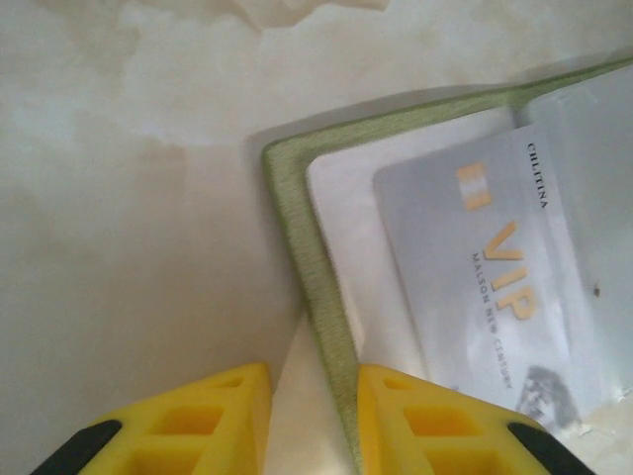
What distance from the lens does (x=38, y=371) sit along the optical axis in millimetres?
79

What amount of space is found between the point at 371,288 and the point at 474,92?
65mm

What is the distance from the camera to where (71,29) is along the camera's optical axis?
78 mm

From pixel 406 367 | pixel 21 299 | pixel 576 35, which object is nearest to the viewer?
pixel 21 299

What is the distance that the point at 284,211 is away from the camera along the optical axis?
95 millimetres

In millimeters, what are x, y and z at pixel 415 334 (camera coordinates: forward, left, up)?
(100, -27, -24)

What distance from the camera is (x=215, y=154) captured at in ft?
0.291

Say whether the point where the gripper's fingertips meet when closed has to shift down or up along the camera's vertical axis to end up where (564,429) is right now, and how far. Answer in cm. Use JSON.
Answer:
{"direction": "down", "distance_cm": 2.0}

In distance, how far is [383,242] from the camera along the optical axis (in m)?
0.099

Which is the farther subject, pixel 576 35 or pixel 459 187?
pixel 576 35

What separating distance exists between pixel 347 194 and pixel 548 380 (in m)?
0.082

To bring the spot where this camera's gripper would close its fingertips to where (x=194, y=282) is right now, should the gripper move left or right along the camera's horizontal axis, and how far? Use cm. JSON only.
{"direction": "left", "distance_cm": 2.7}

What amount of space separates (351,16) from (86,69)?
6.4cm

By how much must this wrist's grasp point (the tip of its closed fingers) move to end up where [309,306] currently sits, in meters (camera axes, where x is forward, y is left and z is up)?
(0.004, 0.001, 0.018)

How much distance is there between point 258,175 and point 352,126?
28 millimetres

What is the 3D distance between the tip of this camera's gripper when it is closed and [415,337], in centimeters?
2.9

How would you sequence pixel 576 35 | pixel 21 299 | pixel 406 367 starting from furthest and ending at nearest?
pixel 576 35 > pixel 406 367 > pixel 21 299

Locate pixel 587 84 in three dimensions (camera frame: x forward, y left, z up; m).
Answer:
(0.111, -0.080, 0.045)

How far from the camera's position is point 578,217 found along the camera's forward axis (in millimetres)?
113

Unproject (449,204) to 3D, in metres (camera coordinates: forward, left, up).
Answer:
(0.101, -0.036, 0.009)

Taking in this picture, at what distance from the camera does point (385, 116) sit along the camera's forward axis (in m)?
0.101

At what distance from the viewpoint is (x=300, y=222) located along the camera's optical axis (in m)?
0.096

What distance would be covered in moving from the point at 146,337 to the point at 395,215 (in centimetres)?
6.5

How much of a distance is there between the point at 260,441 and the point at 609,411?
131 mm

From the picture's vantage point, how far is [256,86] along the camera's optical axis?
9.1 cm

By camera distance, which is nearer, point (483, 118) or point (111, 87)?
point (111, 87)
